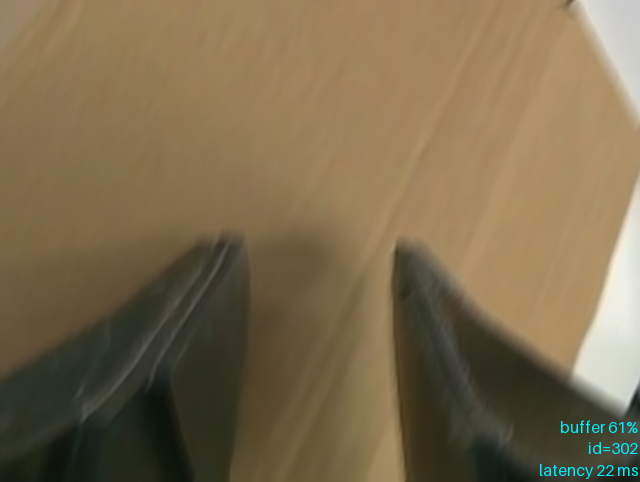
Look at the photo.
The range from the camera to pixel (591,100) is 20.3 centimetres.
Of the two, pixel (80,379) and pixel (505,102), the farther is pixel (505,102).
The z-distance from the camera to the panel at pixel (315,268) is 16.7 centimetres.
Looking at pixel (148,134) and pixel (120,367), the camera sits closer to pixel (120,367).
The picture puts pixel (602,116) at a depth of 20.5 centimetres.
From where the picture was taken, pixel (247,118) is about 16.7 centimetres away.
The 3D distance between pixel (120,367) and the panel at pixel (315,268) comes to 7.8 centimetres.
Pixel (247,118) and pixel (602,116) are 8.9 centimetres apart.
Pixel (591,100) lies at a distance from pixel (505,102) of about 2.7 centimetres.
